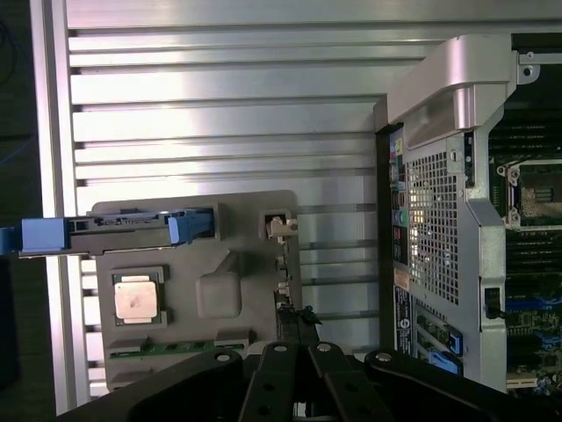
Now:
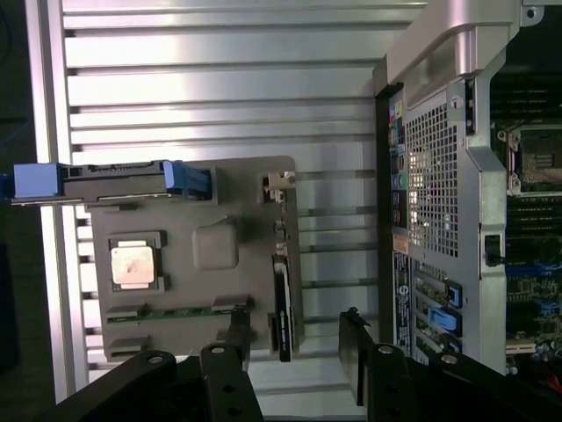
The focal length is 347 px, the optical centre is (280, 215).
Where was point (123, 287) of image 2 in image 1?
[126, 321]
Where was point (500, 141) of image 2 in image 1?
[499, 175]
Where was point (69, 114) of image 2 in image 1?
[74, 150]
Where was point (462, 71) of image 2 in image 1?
[461, 126]
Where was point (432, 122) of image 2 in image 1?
[432, 167]
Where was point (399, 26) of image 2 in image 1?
[398, 62]
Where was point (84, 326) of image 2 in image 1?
[87, 359]
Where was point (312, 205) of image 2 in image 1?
[313, 238]
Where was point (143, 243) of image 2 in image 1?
[146, 278]
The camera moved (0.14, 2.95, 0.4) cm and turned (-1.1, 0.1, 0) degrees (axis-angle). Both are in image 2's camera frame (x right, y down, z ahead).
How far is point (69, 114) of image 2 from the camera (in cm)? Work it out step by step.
Same point in image 1: (74, 150)
Lens distortion: small
Without the rotation = (74, 150) rotated by (1.1, -0.1, 0) degrees = (72, 143)
Parallax in y = 143 - 114 = 29 px
Pixels from centre = 143 - 215 = -72 px
Depth = (focal length * move down - pixels from centre * move ahead) / parallax = (347 * 2.95 - (-72) * 0.4) / 29 = (1023.65 - (-28.8)) / 29 = 1052.45 / 29 = 36.3 cm
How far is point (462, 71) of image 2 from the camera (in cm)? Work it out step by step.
Same point in image 1: (461, 126)
Lens distortion: small
Without the rotation = (461, 126) rotated by (1.1, -0.1, 0) degrees = (461, 119)
Parallax in y = 119 - 71 = 48 px
Pixels from centre = 119 - 215 = -96 px
Depth = (focal length * move down - pixels from centre * move ahead) / parallax = (347 * 2.95 - (-96) * 0.4) / 48 = (1023.65 - (-38.4)) / 48 = 1062.05 / 48 = 22.1 cm
